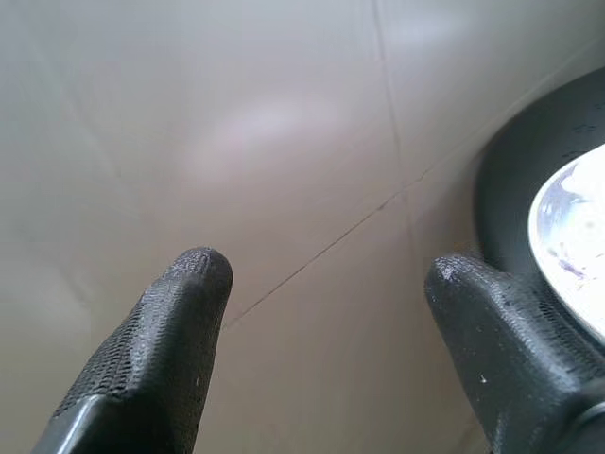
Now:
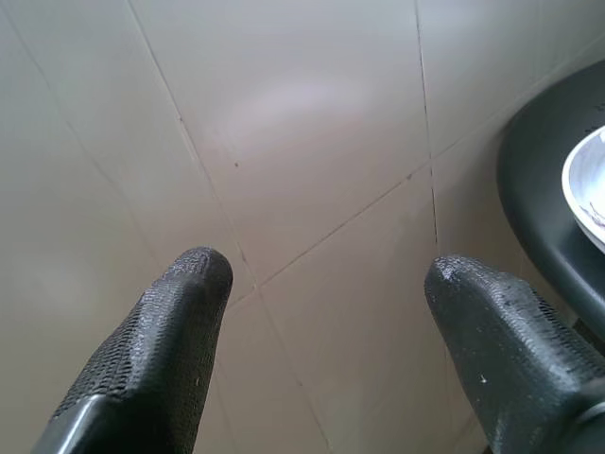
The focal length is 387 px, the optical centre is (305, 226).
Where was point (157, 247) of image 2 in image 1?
[101, 296]
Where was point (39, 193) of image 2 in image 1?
out of view
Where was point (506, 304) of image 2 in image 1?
on the gripper
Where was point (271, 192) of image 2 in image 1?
[230, 230]
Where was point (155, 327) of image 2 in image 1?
on the gripper
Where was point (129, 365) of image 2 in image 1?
on the gripper
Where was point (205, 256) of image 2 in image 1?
on the gripper
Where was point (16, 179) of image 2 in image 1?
out of view
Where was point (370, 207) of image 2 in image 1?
[340, 238]
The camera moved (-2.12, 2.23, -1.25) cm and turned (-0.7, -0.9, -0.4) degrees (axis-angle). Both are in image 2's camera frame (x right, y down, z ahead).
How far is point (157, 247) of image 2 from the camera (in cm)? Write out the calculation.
Match in image 1: (101, 296)
Lens distortion: small
With the camera's turn undone = (101, 296) rotated by (0.7, 0.9, 0.4) degrees = (109, 289)
Shift in x = 109 - 157 = -48 px
Pixels from centre = 109 - 305 = -196 px
Depth = (focal length * move right - pixels from centre * move ahead) / shift = (387 * (-2.12) - (-196) * (-1.25)) / (-48) = (-820.44 - 245) / (-48) = -1065.44 / (-48) = 22.2 cm
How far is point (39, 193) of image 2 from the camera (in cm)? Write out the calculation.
Match in image 1: out of view, so can't triangulate
Depth ≈ 17.6 cm
